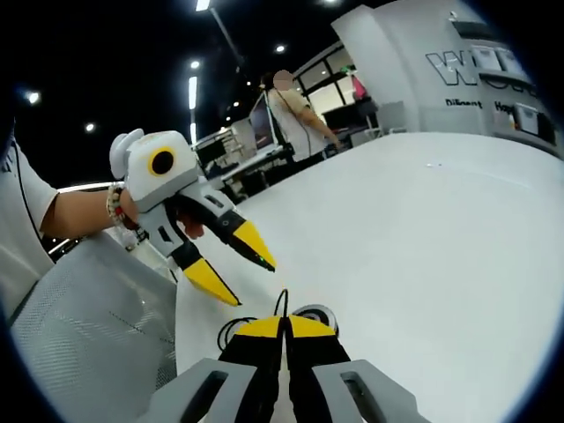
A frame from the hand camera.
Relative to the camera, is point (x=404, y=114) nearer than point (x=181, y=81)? yes
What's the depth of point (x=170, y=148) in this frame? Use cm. 13.6
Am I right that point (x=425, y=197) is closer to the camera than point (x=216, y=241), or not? yes
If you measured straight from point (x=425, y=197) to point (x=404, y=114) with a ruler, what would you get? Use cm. 215.6
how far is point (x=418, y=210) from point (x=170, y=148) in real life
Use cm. 31.3
